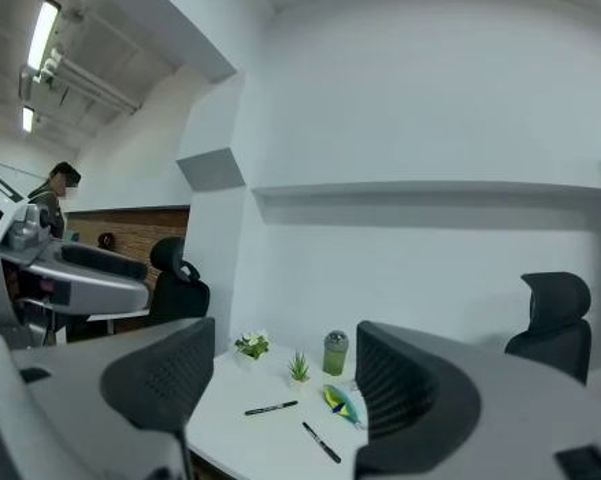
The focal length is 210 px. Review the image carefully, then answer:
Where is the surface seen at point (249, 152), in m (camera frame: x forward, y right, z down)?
(0.949, -0.249, -0.433)

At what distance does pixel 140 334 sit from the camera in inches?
2.39

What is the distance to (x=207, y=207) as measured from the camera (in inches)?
41.24

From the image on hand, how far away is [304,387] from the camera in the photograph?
54.9 cm

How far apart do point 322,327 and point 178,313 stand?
25.27 inches

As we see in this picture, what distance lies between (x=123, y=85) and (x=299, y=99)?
290.2 centimetres

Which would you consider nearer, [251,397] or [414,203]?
[251,397]

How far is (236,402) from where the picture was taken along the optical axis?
0.465 metres

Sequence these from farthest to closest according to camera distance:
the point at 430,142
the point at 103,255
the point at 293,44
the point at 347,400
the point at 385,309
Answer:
the point at 293,44, the point at 385,309, the point at 430,142, the point at 347,400, the point at 103,255

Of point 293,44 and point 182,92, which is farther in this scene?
point 182,92

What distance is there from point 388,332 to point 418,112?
97.1 cm

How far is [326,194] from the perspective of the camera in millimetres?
994

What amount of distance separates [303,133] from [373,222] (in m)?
0.528

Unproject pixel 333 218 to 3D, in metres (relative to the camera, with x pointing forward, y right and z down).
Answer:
(0.970, 0.156, -0.103)

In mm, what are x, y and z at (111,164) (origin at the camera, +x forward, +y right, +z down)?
(1992, -2465, -940)

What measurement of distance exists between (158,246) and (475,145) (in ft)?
4.587

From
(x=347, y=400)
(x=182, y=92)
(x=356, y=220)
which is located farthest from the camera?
(x=182, y=92)

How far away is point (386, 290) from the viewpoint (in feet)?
2.758

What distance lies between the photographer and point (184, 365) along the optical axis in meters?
0.066

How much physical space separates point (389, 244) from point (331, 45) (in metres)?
1.177

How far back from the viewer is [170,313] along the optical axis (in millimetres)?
836

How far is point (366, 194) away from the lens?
36.37 inches

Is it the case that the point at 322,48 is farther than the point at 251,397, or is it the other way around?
the point at 322,48
